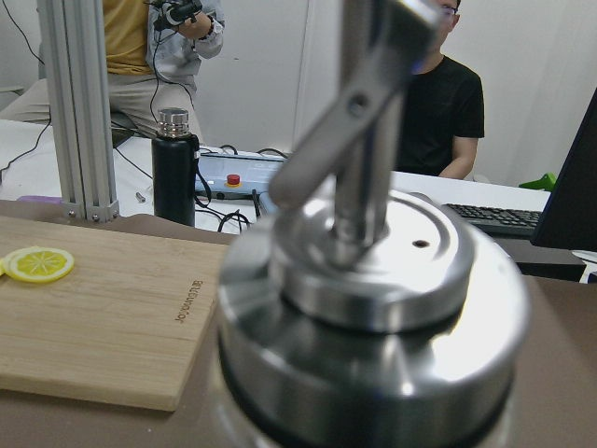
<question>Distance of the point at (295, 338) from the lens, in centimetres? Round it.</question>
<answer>16</answer>
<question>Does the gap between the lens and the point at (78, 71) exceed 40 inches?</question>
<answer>No</answer>
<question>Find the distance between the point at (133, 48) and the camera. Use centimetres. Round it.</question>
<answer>143</answer>
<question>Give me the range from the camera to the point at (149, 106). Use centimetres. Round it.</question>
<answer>151</answer>
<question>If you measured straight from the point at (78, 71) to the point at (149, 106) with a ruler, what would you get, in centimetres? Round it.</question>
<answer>106</answer>
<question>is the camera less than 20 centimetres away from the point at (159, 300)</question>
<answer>No</answer>
